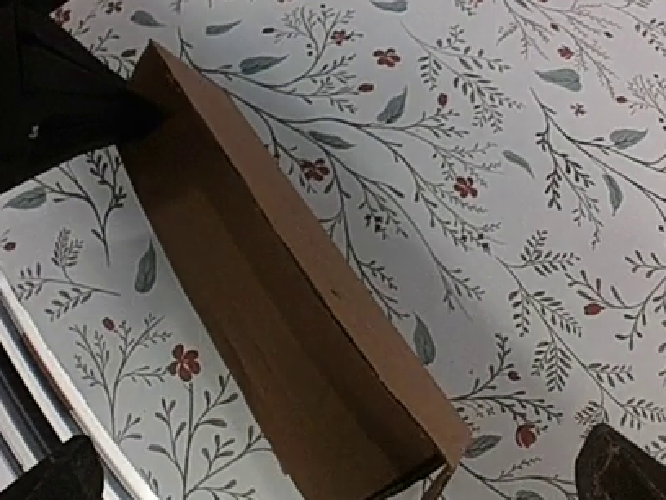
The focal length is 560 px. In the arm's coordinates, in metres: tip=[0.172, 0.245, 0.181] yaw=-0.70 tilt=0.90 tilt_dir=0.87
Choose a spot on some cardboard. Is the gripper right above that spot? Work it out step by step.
Cardboard: at (356, 422)
Going straight down, the gripper lands at: (336, 453)
Error right in the image ≈ 0.007 m
Error up in the image ≈ 0.012 m
Image right, in the arm's axes = (cos(yaw), sin(yaw)) = (cos(-0.70), sin(-0.70)) = (0.765, -0.644)
Image up, in the arm's axes = (-sin(yaw), cos(yaw)) = (0.644, 0.765)
Move = error right × image right + error up × image up = 0.007 × (0.765, -0.644) + 0.012 × (0.644, 0.765) = (0.013, 0.005) m
Target = tip + move = (0.172, 0.245) + (0.013, 0.005) = (0.185, 0.250) m
Distance to move = √(0.013² + 0.005²) = 0.014 m
Lined up (within 0.02 m)? 0.014 < 0.02, so yes
